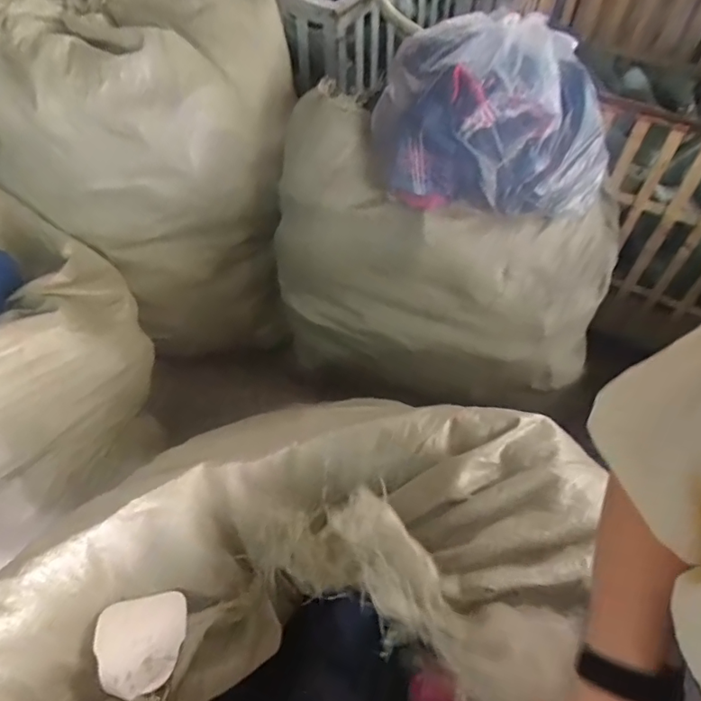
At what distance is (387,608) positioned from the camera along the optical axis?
501mm

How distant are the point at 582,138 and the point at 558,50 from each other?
0.145m

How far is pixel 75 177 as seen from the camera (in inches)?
47.21

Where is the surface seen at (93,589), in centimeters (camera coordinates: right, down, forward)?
(-32.3, 30.1, 64.6)

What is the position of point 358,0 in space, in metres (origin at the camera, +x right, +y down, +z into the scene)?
(0.017, -0.753, 1.186)

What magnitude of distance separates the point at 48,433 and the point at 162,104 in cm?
66.8

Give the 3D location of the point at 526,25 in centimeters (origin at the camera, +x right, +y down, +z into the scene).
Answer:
(29.0, -53.3, 90.4)

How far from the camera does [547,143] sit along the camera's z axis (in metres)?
0.910

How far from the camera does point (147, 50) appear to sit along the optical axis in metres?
1.052

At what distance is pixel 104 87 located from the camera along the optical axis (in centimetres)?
105.4

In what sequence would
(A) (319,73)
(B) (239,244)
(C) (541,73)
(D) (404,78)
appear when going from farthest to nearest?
(A) (319,73) → (B) (239,244) → (D) (404,78) → (C) (541,73)

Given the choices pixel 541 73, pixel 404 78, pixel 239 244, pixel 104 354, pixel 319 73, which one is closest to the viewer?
pixel 541 73

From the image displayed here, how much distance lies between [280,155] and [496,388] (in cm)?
66.8

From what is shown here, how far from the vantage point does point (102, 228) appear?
1248mm

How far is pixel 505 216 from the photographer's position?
964mm

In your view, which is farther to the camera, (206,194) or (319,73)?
(319,73)

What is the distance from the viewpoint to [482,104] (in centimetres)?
85.9

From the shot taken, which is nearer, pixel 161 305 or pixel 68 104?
pixel 68 104

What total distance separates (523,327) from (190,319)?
815 mm

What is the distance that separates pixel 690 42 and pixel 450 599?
6.512 ft

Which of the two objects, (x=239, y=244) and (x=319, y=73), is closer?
(x=239, y=244)

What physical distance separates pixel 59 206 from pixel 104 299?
0.295 metres

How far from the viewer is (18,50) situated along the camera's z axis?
109.6 cm
